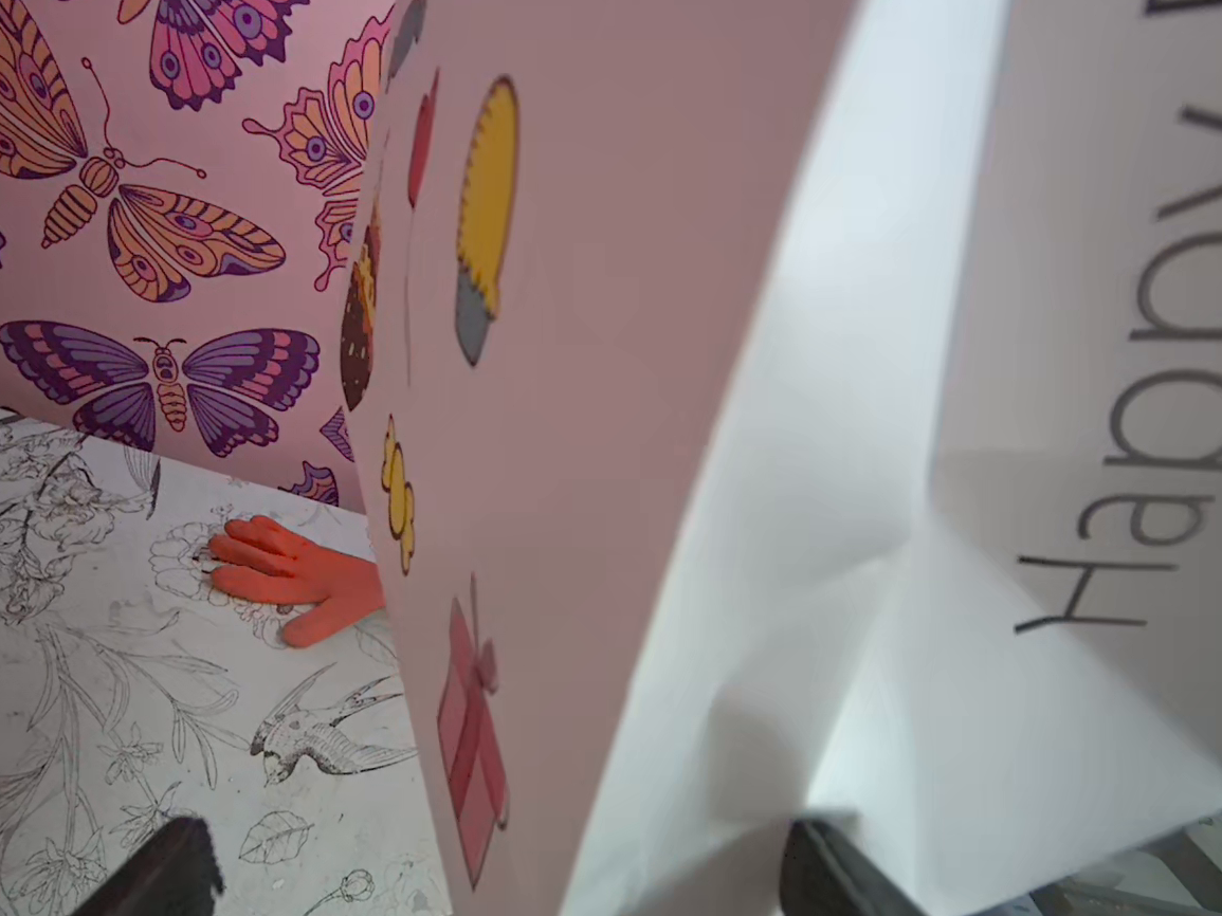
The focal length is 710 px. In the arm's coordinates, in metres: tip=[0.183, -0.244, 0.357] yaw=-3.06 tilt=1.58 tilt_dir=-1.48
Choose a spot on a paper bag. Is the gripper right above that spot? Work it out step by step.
Paper bag: at (951, 345)
Spot straight below the gripper: (506, 860)
Offset right in the picture ≈ 0.019 m
Offset up in the picture ≈ -0.001 m
Picture right, in the arm's axes = (cos(yaw), sin(yaw)) = (cos(-3.06), sin(-3.06)) = (-0.997, -0.082)
Picture up, in the arm's axes = (-sin(yaw), cos(yaw)) = (0.082, -0.997)
Move = offset right × picture right + offset up × picture up = 0.019 × (-0.997, -0.082) + (-0.001) × (0.082, -0.997) = (-0.019, -0.001) m
Goal = tip + move = (0.183, -0.244) + (-0.019, -0.001) = (0.164, -0.245) m
Distance to move = √((-0.019)² + (-0.001)²) = 0.019 m
Lined up (within 0.02 m)? 0.019 < 0.02, so yes
